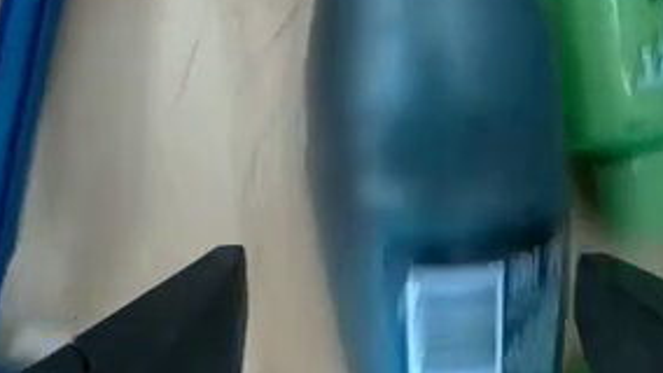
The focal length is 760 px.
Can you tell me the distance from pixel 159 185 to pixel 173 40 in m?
0.028

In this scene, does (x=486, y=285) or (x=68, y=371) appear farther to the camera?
(x=486, y=285)

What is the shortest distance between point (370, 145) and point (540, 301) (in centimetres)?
3.8

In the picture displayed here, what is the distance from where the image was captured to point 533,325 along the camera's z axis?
124 mm

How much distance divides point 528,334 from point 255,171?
2.28 inches

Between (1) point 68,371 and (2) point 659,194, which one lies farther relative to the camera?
(2) point 659,194

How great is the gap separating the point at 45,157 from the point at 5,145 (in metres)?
0.013

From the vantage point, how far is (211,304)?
0.088m

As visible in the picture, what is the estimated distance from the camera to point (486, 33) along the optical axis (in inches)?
4.40

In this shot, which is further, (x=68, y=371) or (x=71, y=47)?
(x=71, y=47)

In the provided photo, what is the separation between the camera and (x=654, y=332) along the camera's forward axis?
8.4 cm

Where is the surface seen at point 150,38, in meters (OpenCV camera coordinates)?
(-0.034, -0.028, 0.142)

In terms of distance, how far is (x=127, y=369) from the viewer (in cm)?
7.1

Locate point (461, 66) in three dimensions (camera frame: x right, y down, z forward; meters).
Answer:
(0.019, -0.018, 0.111)

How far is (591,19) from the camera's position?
0.134 meters

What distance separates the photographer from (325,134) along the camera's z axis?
0.122m

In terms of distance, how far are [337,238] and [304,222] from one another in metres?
0.023

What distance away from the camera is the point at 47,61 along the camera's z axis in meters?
0.132

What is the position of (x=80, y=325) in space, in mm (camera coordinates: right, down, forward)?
(-45, 25, 137)

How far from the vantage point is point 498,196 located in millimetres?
115

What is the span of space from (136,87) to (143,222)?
0.083 ft
